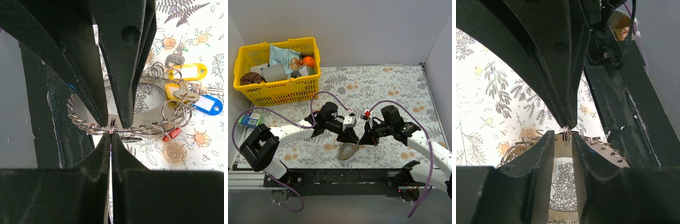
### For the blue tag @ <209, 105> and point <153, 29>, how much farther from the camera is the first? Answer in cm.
9.8

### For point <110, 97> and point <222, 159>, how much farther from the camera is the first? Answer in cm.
6.7

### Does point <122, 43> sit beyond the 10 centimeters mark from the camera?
Nope.

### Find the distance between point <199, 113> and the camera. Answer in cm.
23.2

